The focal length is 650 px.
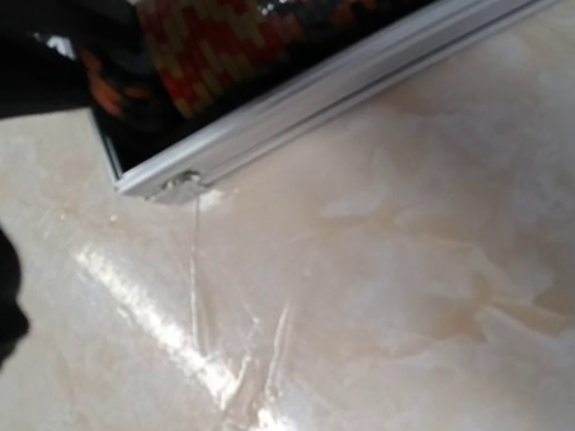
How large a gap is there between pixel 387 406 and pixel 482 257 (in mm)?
51

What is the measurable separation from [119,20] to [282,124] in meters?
0.055

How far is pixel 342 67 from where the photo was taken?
0.168 meters

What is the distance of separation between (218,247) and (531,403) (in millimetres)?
107

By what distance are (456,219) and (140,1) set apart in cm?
11.1

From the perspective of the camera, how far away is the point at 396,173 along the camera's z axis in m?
0.191

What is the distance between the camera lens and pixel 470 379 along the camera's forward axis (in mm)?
176

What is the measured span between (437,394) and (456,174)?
64 millimetres

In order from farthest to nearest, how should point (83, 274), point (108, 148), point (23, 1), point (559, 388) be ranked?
point (83, 274) > point (108, 148) > point (559, 388) > point (23, 1)

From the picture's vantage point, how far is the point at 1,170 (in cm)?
24.8

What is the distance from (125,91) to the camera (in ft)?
0.592

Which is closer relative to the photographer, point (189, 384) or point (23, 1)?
point (23, 1)

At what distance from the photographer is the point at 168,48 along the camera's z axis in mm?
173

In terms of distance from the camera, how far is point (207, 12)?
0.169 metres

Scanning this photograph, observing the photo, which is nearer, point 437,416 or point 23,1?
point 23,1

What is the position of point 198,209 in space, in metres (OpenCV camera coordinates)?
(-0.029, -0.002, 0.213)

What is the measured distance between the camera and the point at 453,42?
0.592 ft

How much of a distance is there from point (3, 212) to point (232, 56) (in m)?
0.129

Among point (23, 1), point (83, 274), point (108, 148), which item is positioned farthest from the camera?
point (83, 274)

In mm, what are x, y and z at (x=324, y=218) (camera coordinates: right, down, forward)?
(11, 1, 197)

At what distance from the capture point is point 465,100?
0.609ft

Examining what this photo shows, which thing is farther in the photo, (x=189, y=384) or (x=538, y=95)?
(x=189, y=384)

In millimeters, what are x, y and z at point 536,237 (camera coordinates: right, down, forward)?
(70, 6, 174)
